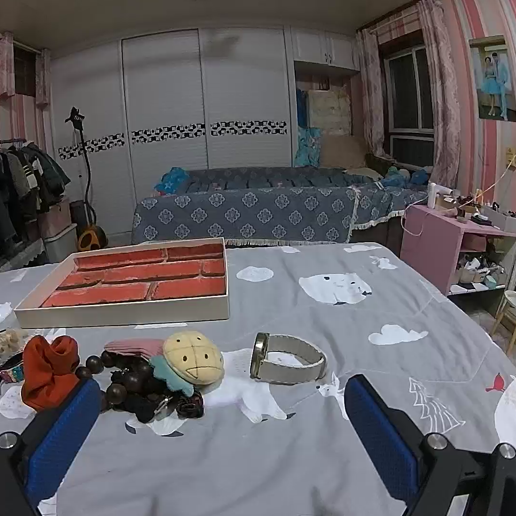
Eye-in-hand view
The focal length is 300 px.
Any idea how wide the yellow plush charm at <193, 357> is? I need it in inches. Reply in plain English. Width-wise, the yellow plush charm at <193, 357> comes in at 2.5 inches.
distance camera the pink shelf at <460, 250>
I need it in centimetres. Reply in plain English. The pink shelf at <460, 250> sits 126.0 centimetres from the camera.
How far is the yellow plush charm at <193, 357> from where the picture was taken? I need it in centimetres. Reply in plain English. The camera sees the yellow plush charm at <193, 357> at a depth of 26.2 centimetres.
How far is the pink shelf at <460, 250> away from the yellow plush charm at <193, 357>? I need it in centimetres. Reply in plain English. distance from the pink shelf at <460, 250> to the yellow plush charm at <193, 357> is roughly 174.1 centimetres
